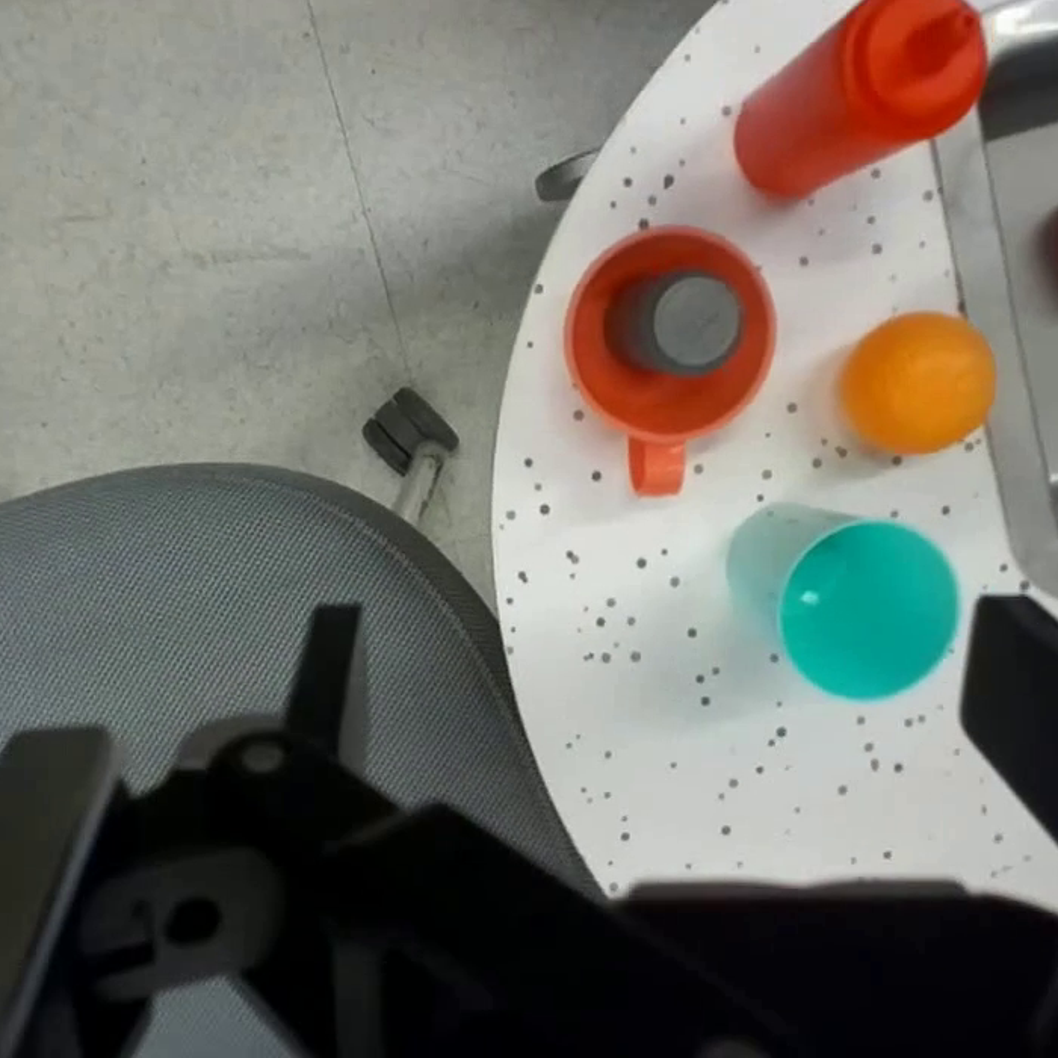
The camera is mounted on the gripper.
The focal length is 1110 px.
**Pulling a string tight with the orange cup at pixel (x=665, y=405) as the anchor and the red ketchup bottle at pixel (x=847, y=89) as the far end, which way does it stretch in the image, right or left?**
right

**In a coordinate system for this image where y increases upward, would the orange fruit at pixel (x=918, y=383) get a lower y value than the red ketchup bottle at pixel (x=847, y=89)?**
yes

**If the camera pans steadily, which direction, right or left, makes the teal cup at pixel (x=866, y=609) drop out of view soonest?**
left

**If a level laser beam moves downward across the image from its top, which of the orange cup at pixel (x=665, y=405) or the teal cup at pixel (x=866, y=609) does it cross first?**
the orange cup

**Would the centre of the photo get closer to the orange fruit at pixel (x=918, y=383) if the orange fruit at pixel (x=918, y=383) were nudged slightly leftward?**
yes

